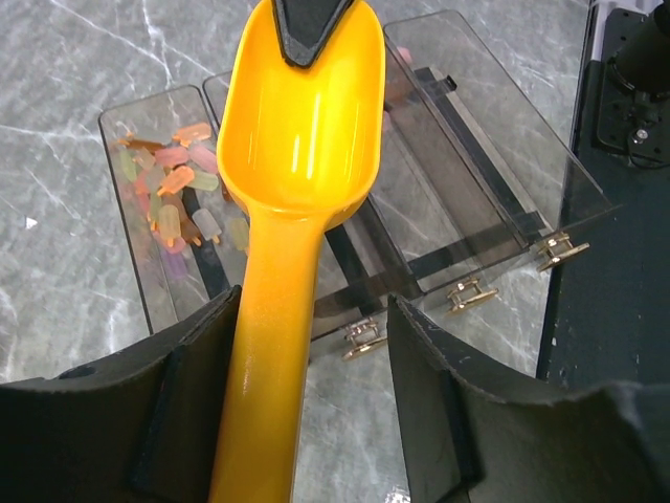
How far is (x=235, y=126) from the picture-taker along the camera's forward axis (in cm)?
16.0

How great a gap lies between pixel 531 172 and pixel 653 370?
18.4 centimetres

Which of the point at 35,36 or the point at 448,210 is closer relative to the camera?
the point at 448,210

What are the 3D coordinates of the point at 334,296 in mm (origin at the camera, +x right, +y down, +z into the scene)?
(1, 32, 317)

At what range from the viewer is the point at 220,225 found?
13.22 inches

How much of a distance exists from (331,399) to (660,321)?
0.859ft

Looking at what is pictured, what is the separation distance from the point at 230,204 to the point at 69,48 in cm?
25.4

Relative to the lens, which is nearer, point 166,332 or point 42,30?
point 166,332

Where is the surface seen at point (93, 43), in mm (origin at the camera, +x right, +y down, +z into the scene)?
(-245, -215, 414)

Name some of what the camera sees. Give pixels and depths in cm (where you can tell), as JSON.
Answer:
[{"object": "scoop", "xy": [309, 135], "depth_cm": 17.8}, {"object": "clear box", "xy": [503, 179]}]

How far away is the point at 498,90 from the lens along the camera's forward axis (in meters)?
0.409

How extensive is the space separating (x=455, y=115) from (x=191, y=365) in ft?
1.214

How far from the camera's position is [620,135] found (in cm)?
38.0

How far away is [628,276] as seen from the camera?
1.083ft

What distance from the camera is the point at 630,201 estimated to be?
36.0 cm

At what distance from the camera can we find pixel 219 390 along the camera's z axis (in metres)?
0.118

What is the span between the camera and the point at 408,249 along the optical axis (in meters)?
0.335

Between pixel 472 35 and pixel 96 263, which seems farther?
pixel 472 35
